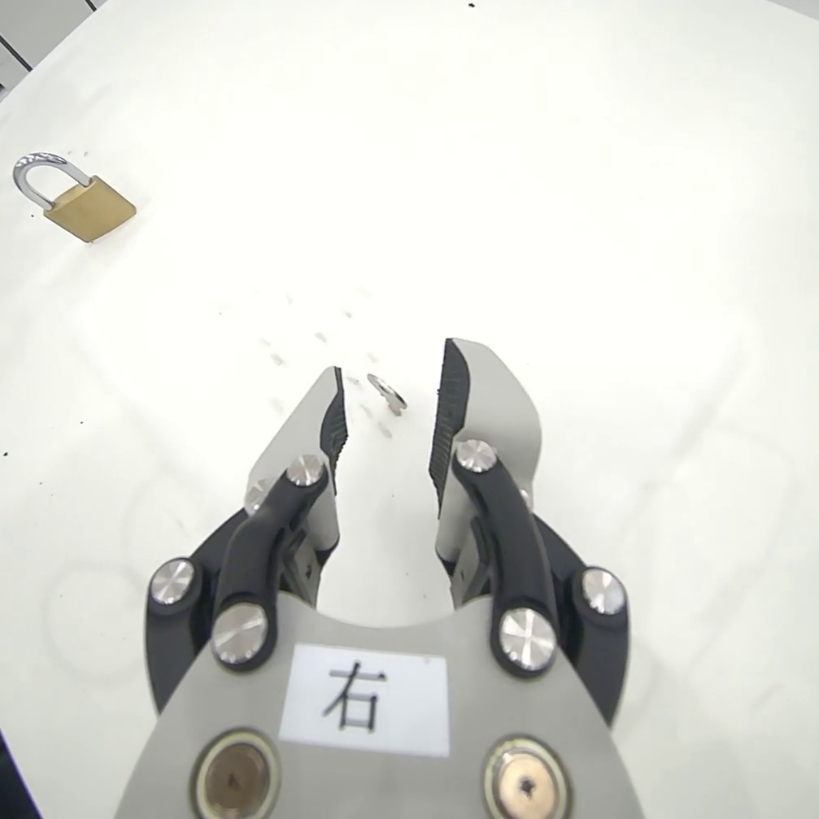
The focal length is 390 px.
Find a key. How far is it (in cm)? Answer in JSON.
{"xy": [391, 394], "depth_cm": 16.7}
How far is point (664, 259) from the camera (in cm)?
15.4
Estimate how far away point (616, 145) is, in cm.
17.4
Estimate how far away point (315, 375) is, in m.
0.181
